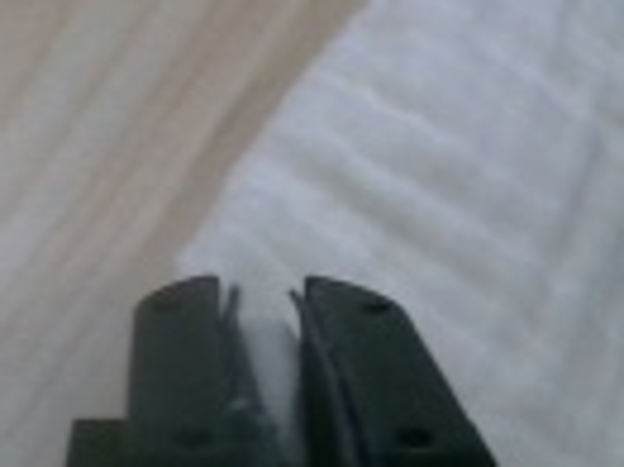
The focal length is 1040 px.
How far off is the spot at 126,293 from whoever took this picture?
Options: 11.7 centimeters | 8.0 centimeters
11.7 centimeters
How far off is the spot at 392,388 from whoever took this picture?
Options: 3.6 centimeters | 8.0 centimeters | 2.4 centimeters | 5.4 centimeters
8.0 centimeters
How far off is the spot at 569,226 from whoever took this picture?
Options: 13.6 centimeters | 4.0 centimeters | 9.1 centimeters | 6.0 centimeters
13.6 centimeters
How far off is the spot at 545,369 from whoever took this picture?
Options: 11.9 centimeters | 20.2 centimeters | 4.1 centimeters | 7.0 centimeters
11.9 centimeters
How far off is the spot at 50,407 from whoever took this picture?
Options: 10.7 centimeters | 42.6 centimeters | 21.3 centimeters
10.7 centimeters
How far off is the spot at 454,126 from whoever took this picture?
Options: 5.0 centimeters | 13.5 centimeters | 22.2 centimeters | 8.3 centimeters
13.5 centimeters
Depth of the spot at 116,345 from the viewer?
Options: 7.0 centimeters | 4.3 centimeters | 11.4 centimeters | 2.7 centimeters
11.4 centimeters
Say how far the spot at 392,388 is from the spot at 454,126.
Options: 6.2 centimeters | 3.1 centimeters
6.2 centimeters
